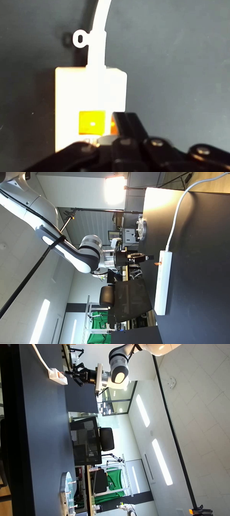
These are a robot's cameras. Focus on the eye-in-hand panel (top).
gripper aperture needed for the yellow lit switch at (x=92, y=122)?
1.9cm
